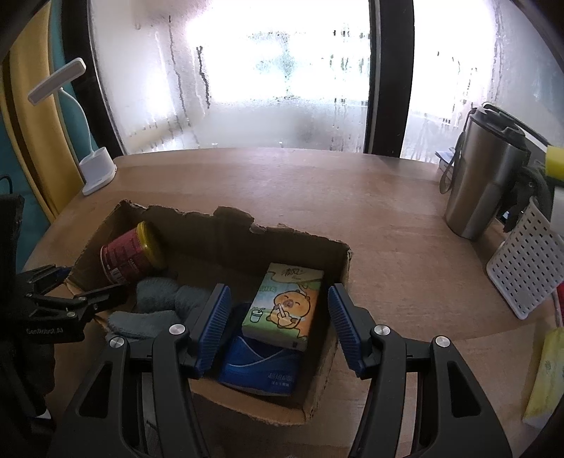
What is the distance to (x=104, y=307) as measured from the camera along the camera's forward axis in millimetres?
128

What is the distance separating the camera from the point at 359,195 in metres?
0.300

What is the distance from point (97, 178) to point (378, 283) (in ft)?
2.036

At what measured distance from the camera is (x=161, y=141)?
20.79 inches

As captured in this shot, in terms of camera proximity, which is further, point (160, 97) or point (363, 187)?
point (160, 97)

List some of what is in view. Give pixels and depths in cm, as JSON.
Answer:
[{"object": "tissue pack", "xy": [283, 304], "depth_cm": 14.9}]

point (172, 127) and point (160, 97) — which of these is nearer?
point (160, 97)

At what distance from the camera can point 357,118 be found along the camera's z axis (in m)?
0.404

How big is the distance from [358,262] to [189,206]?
0.248 metres

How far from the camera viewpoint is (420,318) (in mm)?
166

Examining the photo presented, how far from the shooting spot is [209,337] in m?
0.076

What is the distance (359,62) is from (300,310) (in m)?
0.444

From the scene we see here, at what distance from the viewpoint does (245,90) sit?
39.8 cm

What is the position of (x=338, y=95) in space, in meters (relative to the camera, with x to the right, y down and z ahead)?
(0.120, -0.277, 0.375)

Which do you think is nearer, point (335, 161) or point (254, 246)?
point (254, 246)

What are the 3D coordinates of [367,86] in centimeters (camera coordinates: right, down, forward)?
(17.9, -29.3, 34.7)

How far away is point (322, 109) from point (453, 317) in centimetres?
43.2

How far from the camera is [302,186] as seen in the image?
323mm
